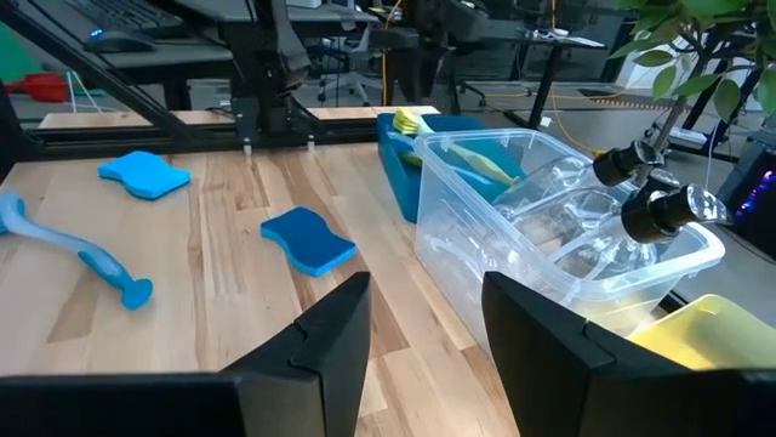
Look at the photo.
Would a sideways shift to the camera's right take the gripper away from or toward the wavy-edged blue sponge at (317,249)?

Away from.

Seen from the wrist camera, if a straight sideways move brings the gripper against the wavy-edged blue sponge, which side of the wavy-edged blue sponge, right or left, stays untouched?

Left.

